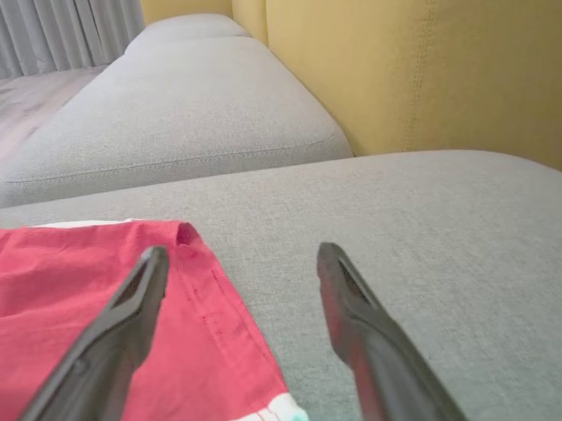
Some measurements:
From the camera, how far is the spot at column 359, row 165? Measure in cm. 40.8 centimeters
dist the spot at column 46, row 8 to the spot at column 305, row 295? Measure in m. 3.738 meters
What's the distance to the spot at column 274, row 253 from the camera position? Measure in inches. 10.3 inches
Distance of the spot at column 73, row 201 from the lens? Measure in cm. 36.2 centimeters
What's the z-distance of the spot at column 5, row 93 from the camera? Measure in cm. 253.7 centimeters
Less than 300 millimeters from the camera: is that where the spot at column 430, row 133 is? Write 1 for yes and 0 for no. 0
